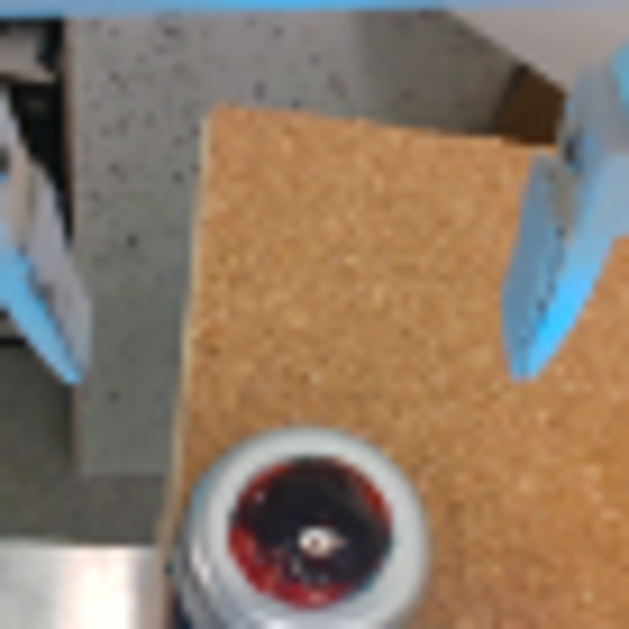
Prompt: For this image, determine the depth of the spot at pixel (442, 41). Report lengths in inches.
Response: 37 inches

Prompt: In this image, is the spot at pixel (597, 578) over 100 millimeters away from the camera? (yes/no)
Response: yes

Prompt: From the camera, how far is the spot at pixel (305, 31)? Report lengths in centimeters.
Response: 89 centimeters

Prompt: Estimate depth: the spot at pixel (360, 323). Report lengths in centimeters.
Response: 33 centimeters

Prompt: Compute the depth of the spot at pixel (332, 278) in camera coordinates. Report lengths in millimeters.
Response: 336 millimeters

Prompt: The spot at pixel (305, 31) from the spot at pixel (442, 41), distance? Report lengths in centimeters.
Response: 14 centimeters

